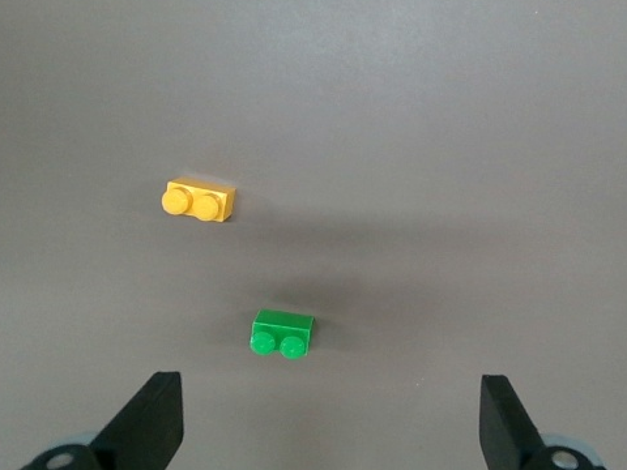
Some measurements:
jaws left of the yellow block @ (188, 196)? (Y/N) N.
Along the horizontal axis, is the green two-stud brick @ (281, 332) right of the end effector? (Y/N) N.
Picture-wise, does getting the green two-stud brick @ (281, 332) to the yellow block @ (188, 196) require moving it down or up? Up.
